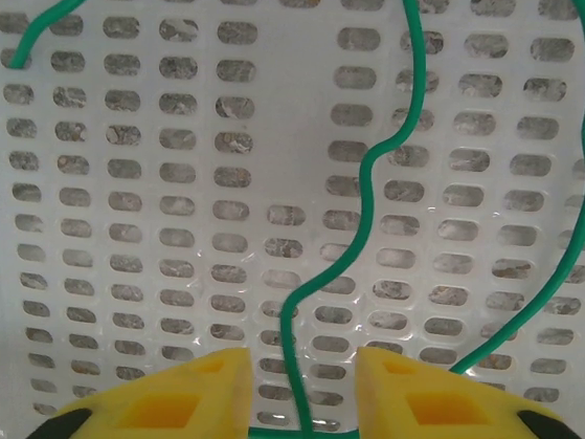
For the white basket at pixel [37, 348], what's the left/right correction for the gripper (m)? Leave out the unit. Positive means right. -0.087
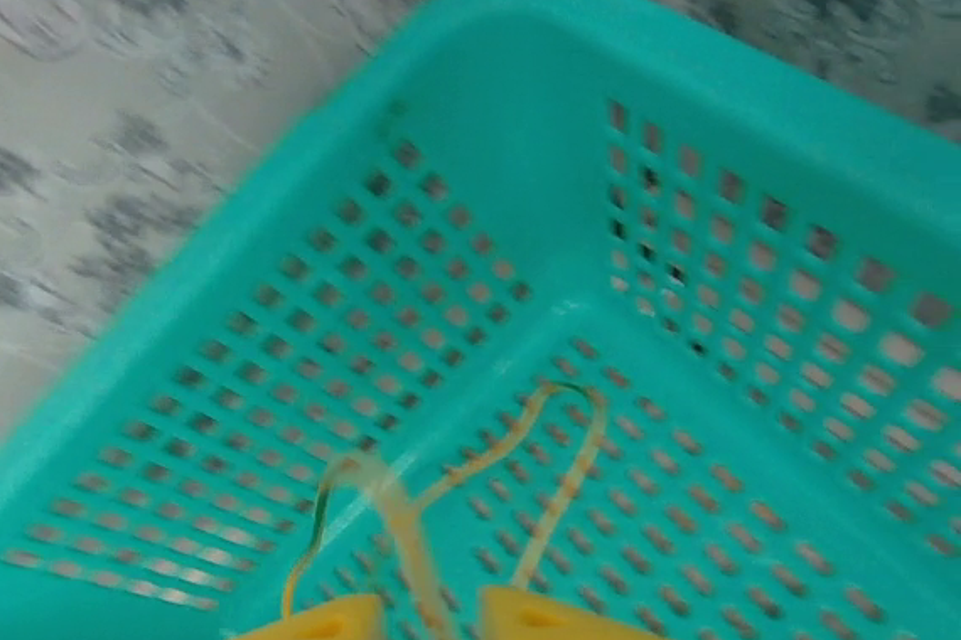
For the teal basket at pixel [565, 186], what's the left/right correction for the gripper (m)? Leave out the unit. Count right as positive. 0.039
